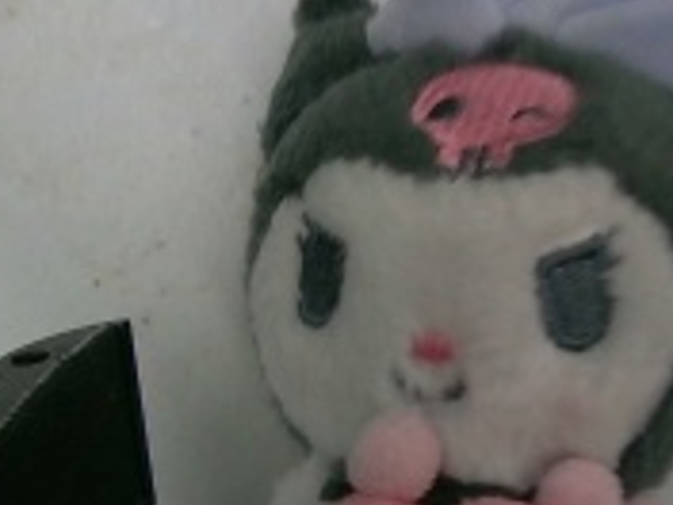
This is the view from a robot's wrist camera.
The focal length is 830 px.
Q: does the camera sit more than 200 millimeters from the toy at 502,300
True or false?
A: false
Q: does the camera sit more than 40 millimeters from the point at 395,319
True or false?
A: true
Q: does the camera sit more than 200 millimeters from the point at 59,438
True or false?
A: false
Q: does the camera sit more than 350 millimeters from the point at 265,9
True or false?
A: false
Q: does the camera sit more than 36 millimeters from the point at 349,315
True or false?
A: true
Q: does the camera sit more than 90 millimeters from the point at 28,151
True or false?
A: true
